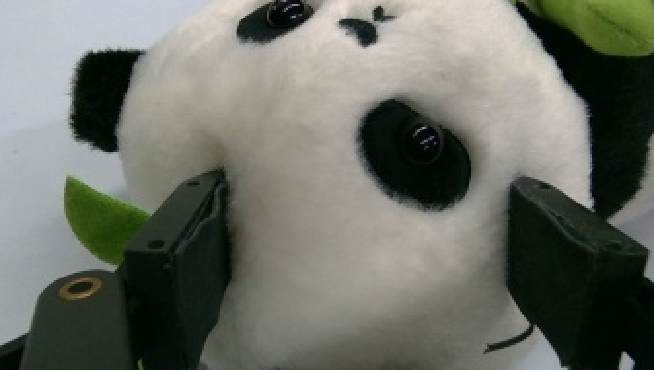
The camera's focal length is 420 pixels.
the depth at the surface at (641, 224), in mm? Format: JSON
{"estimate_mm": 230}
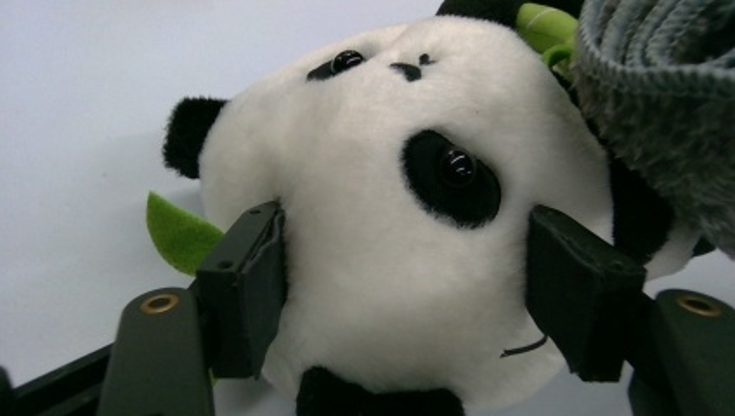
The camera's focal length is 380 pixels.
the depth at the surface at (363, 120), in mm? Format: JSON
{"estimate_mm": 96}
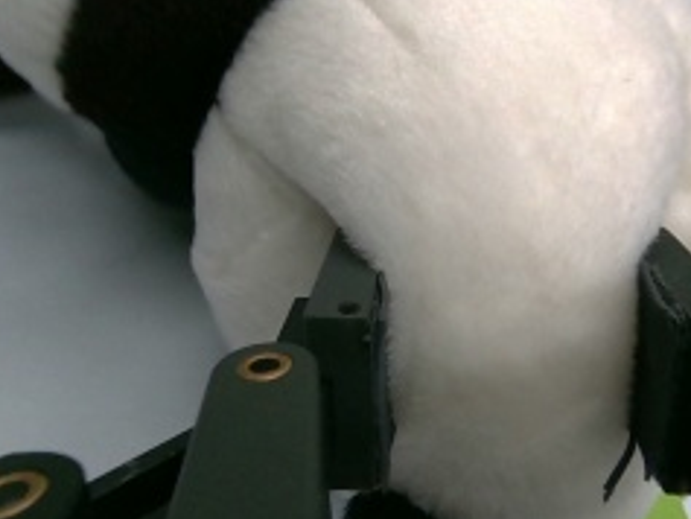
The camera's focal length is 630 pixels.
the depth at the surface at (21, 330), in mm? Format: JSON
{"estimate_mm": 159}
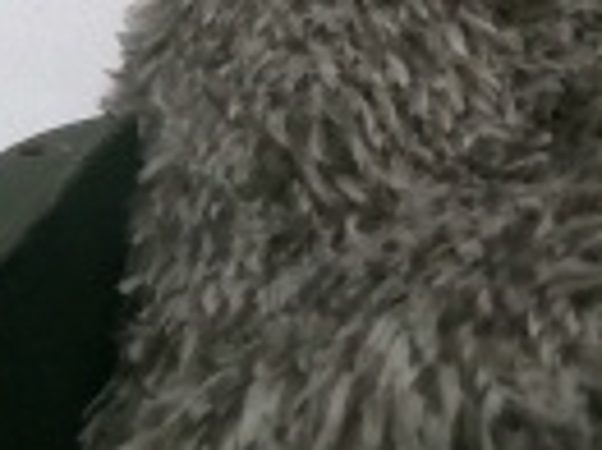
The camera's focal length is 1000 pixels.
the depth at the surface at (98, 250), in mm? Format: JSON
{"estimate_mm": 83}
